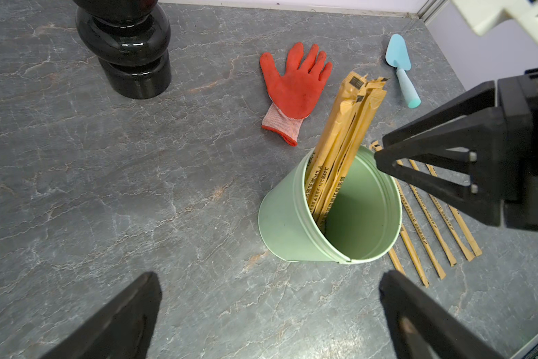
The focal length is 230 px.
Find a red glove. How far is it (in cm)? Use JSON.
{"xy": [293, 90], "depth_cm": 42.9}
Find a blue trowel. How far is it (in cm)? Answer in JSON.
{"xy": [398, 60], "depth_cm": 55.4}
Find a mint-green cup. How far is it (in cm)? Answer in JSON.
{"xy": [375, 222], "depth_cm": 23.6}
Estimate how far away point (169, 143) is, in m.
0.34
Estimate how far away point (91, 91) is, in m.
0.34
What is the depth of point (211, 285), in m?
0.29
